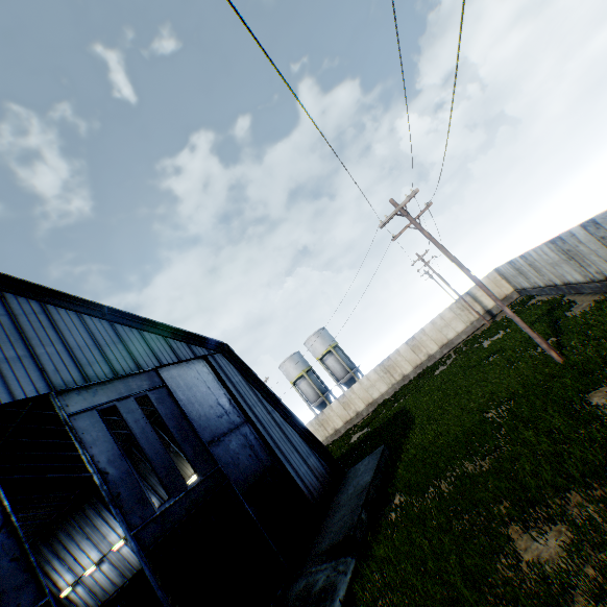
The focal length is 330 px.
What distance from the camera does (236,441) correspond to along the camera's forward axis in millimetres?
16512

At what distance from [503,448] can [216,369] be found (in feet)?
46.5

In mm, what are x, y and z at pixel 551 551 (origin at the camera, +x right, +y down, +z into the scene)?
(4975, 4997, 6798)

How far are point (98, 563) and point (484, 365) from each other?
112 feet

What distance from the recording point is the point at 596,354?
11646 mm

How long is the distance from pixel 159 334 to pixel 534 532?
16.9 metres

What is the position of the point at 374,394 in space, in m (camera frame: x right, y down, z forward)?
(8.42, 10.90, 39.77)

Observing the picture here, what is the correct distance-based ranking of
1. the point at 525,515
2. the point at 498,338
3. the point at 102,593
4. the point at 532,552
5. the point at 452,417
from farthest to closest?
the point at 102,593
the point at 498,338
the point at 452,417
the point at 525,515
the point at 532,552

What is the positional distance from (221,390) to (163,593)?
9.43 metres

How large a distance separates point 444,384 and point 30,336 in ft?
80.3

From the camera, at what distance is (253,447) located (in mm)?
17102

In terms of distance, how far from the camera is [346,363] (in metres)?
48.1

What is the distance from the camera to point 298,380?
50043 mm

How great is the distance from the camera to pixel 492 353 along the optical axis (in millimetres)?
22404

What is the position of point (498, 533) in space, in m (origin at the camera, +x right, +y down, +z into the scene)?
(4.65, 5.53, 8.08)

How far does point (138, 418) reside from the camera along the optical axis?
524 inches

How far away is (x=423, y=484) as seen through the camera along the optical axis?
13.1 meters

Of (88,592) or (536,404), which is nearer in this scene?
(536,404)

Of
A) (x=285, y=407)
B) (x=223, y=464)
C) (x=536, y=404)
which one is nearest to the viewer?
(x=536, y=404)

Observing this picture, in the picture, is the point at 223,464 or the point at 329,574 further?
the point at 223,464

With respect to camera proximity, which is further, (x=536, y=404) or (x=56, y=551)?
(x=56, y=551)

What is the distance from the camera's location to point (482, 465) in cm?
1129

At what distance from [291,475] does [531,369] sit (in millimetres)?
12514
